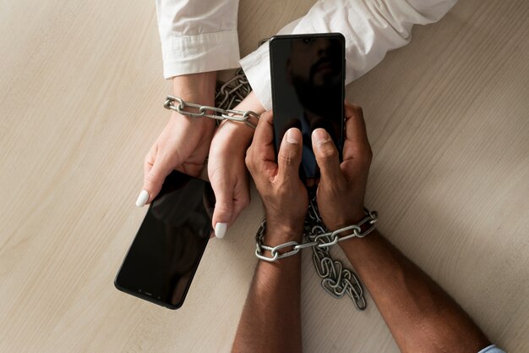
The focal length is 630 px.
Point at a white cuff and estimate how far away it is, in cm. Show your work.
Pixel: (200, 53)
Edge pixels: (163, 59), (238, 46)
Span in pixels = √((238 - 163)² + (59 - 46)²) = 76 px
Real span ≈ 9.0 cm
Depth = focal length × real span / span in pixels = 630 × 9.0 / 76 = 74.6 cm
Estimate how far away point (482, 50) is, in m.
0.766
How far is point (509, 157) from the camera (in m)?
0.762
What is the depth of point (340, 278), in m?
0.765
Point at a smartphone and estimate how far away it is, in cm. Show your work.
Pixel: (308, 89)
Edge pixels: (308, 35), (309, 177)
Span in pixels = √((309 - 308)² + (177 - 35)²) = 142 px
Real span ≈ 15.5 cm
Depth = focal length × real span / span in pixels = 630 × 15.5 / 142 = 68.8 cm
